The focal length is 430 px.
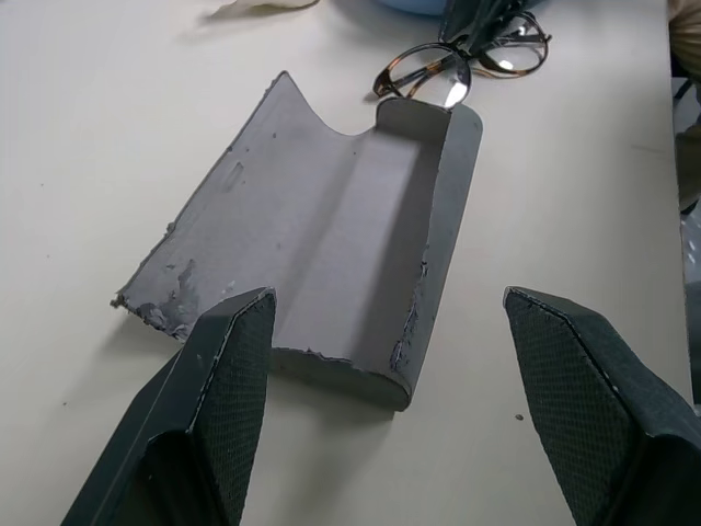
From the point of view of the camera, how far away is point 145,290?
0.181 metres

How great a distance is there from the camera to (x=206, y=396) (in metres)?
0.063

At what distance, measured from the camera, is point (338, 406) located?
164 millimetres

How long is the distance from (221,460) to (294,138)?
0.689ft

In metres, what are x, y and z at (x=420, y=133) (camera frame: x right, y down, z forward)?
(0.039, -0.072, 0.242)

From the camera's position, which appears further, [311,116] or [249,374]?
[311,116]

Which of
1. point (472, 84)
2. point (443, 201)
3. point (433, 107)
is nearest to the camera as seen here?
point (443, 201)

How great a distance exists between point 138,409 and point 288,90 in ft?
0.696

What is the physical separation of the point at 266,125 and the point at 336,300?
10.4cm

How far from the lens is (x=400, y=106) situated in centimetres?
23.5

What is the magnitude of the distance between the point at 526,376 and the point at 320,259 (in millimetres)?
130

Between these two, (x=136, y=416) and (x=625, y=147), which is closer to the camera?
(x=136, y=416)

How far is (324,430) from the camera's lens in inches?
6.27

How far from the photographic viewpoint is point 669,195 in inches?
8.46

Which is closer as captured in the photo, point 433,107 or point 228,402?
point 228,402

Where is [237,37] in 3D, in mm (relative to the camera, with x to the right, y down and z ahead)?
(-91, -182, 351)

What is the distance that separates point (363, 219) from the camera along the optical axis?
0.732 feet

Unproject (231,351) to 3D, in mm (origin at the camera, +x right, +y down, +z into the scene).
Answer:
(-20, 15, 73)

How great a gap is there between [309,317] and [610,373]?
140 mm

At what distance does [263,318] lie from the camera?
97 mm

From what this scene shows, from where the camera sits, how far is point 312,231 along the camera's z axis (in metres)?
0.221

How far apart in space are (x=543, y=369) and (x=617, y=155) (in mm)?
200

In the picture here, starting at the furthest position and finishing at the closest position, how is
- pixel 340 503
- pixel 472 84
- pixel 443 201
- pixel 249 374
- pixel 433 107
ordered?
pixel 472 84
pixel 433 107
pixel 443 201
pixel 340 503
pixel 249 374
